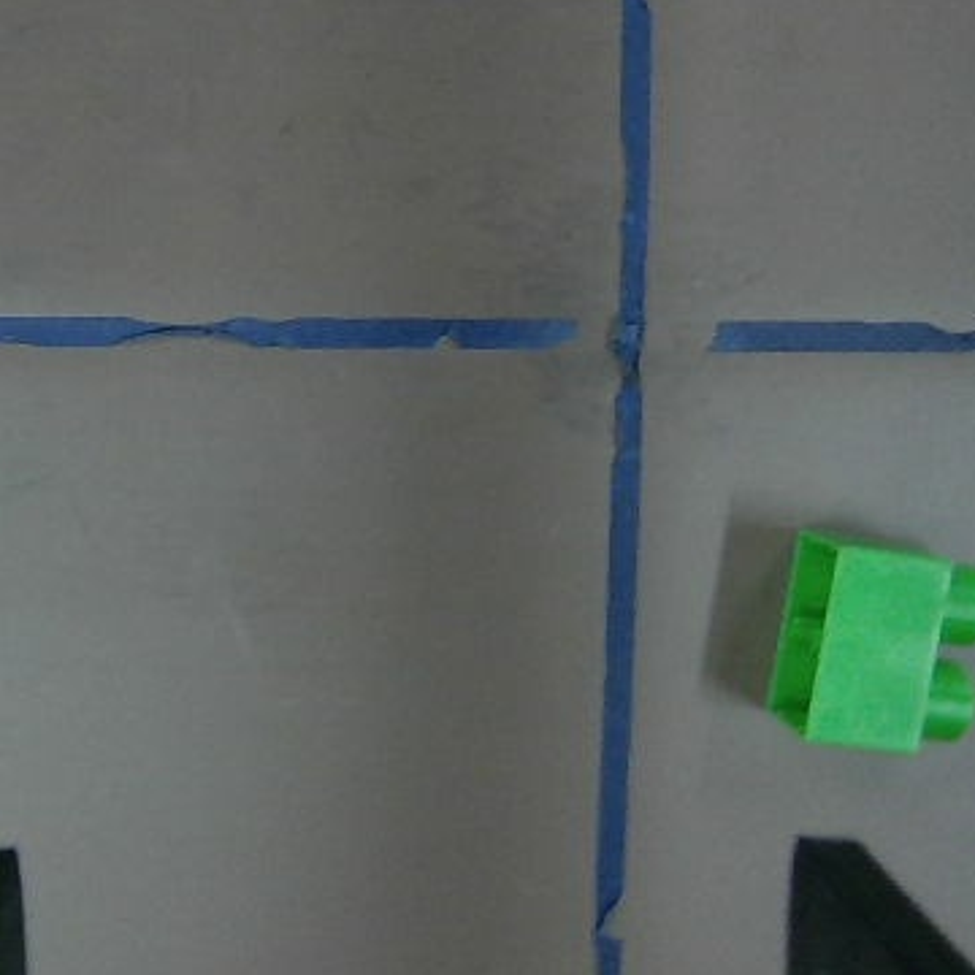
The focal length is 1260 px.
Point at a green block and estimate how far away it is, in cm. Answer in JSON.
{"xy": [862, 678], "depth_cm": 39.4}
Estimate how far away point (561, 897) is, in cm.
43.1
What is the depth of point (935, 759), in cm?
43.1
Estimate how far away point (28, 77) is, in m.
0.406
